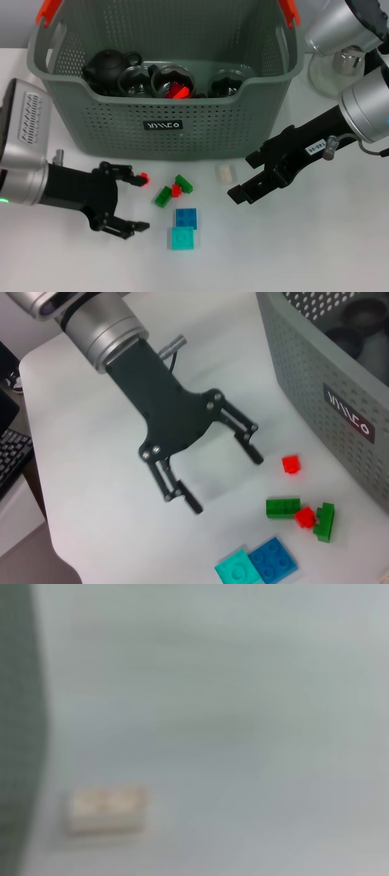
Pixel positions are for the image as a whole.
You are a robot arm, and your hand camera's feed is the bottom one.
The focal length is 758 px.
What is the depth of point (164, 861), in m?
0.294
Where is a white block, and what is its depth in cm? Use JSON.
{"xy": [107, 809], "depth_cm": 30.3}
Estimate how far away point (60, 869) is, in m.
0.295
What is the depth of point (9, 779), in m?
0.262
